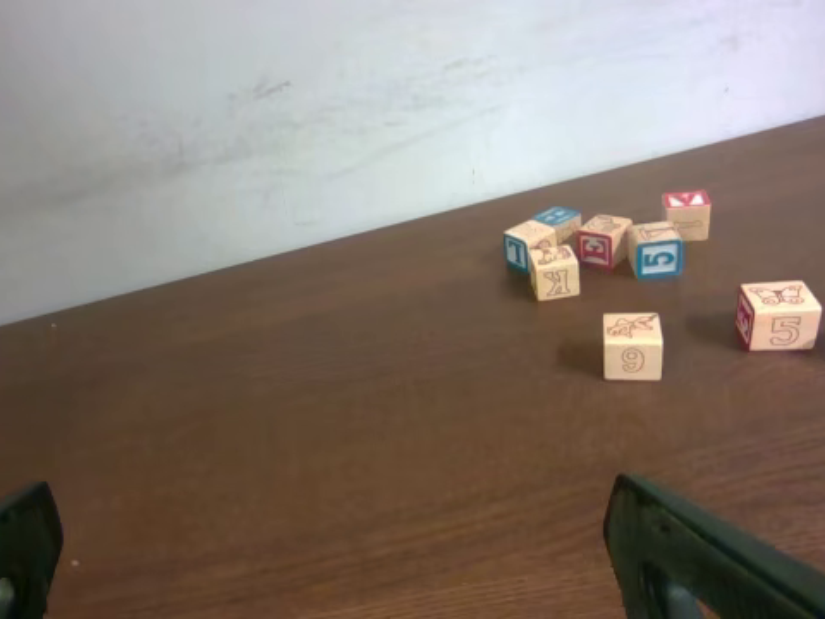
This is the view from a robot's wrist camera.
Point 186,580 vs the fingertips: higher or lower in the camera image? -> lower
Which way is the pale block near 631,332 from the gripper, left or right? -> right
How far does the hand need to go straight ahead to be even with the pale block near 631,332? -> roughly 0.211 metres
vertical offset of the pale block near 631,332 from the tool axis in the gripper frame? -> down 0.080 metres
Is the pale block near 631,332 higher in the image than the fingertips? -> yes
